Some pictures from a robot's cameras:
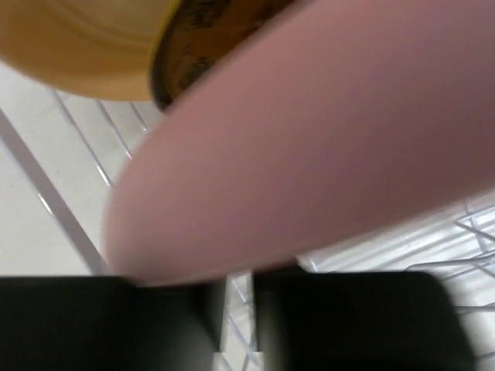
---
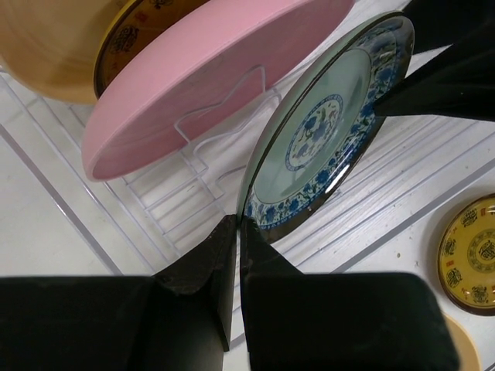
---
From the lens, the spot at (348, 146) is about 9.1 inches away.
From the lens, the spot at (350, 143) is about 9.1 inches away.
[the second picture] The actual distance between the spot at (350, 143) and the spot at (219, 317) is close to 7.3 inches.
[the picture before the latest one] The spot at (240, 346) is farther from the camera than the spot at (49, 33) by 6.8 inches.
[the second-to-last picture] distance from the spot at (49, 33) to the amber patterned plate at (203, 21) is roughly 2.1 inches
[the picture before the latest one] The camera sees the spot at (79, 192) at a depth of 9.9 inches.
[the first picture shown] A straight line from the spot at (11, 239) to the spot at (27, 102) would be 5.0 inches long.
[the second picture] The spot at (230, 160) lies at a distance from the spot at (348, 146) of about 5.2 inches.
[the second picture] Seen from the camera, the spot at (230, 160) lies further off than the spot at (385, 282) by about 11.3 inches.
